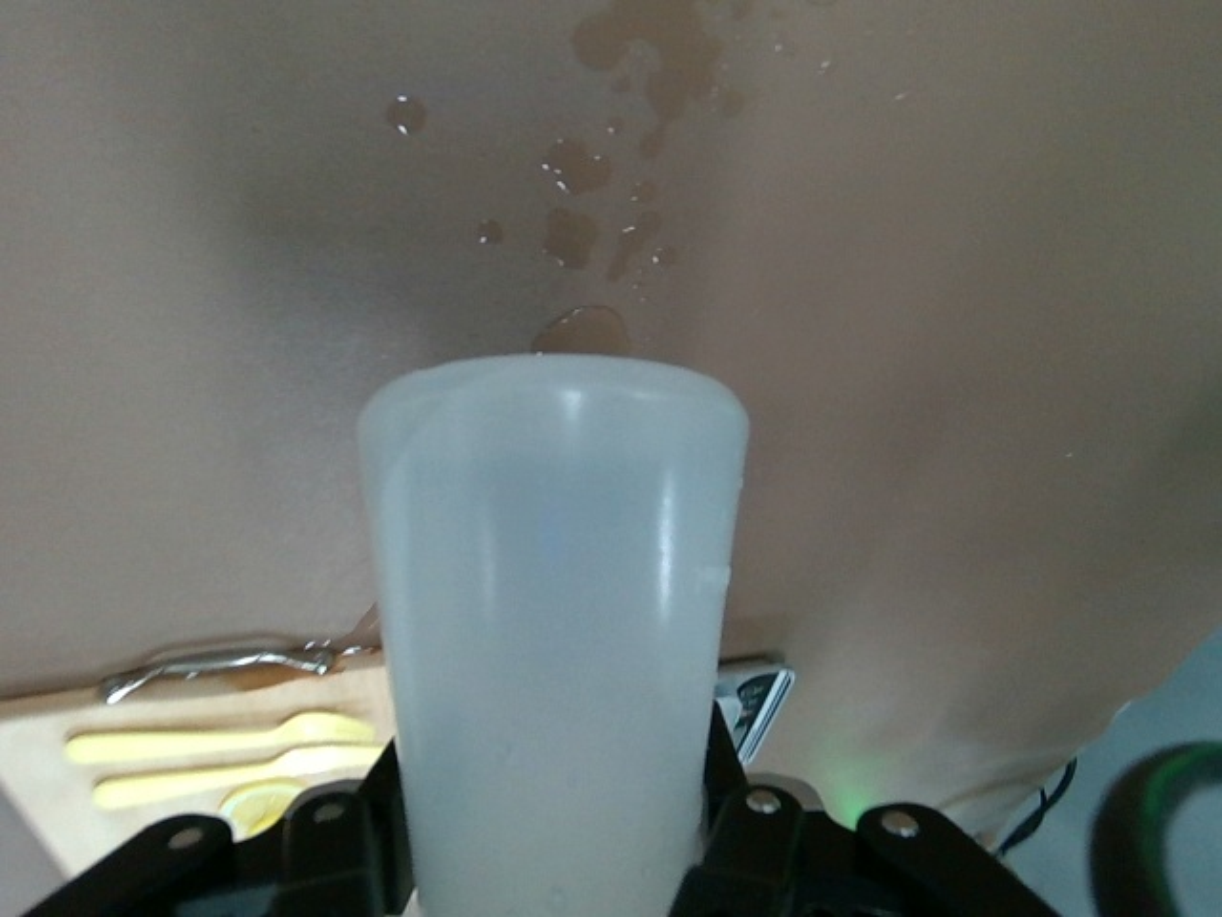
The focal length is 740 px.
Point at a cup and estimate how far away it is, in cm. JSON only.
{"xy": [554, 495], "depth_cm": 10.4}
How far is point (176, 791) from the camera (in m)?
0.445
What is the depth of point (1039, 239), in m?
0.386
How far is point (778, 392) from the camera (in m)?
0.404
